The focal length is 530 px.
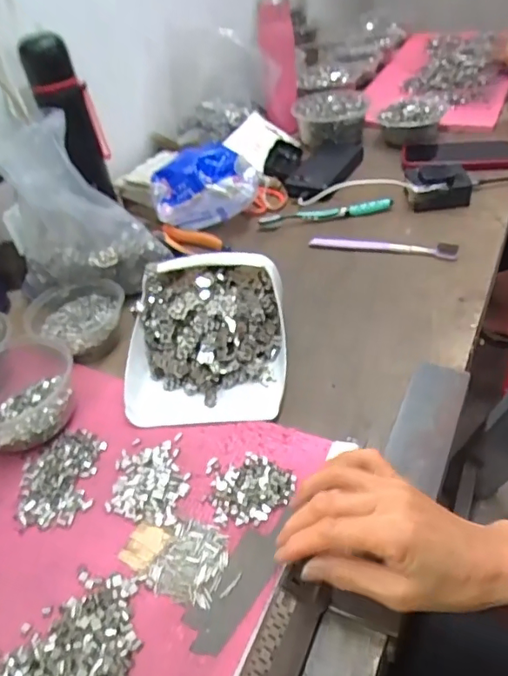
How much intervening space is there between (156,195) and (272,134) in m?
0.309

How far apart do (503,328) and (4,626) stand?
119.2 cm

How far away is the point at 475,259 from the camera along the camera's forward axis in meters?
0.617

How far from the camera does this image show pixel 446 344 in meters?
0.531

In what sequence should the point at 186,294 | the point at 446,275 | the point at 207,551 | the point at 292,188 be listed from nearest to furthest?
1. the point at 207,551
2. the point at 186,294
3. the point at 446,275
4. the point at 292,188

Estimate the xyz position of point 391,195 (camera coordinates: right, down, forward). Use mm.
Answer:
(190, -197, 728)

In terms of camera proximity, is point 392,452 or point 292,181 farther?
point 292,181

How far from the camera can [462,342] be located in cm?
53.1

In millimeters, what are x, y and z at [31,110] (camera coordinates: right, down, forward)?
(-287, -293, 682)

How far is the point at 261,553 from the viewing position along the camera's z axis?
38.7cm

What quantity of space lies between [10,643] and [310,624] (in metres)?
0.205

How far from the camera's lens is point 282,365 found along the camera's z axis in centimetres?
51.3

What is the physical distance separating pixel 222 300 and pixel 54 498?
0.237 metres

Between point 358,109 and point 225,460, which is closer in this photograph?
point 225,460

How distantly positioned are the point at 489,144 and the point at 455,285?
1.227 feet

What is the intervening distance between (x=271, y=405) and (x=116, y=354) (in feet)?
0.675

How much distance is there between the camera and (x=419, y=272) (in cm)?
63.3

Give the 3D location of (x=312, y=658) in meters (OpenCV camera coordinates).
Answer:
(0.038, 0.208, 0.343)

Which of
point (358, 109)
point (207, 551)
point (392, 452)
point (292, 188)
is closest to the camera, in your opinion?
point (207, 551)

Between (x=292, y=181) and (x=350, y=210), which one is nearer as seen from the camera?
(x=350, y=210)

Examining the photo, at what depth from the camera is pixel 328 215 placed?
0.739 meters

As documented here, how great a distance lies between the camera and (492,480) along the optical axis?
1.061 metres

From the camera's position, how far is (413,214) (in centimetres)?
72.0
